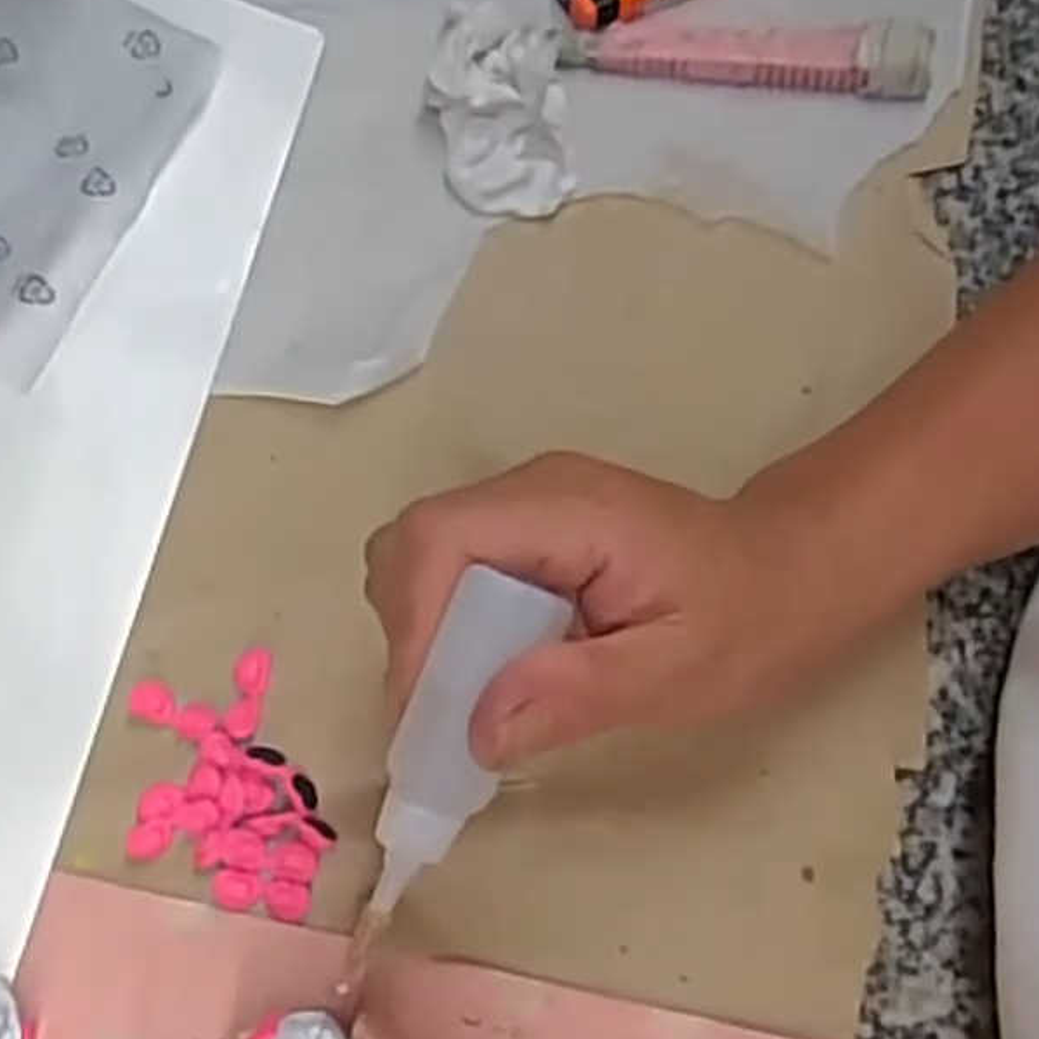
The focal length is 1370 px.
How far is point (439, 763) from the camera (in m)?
0.284
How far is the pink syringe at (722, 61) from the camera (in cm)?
45.0
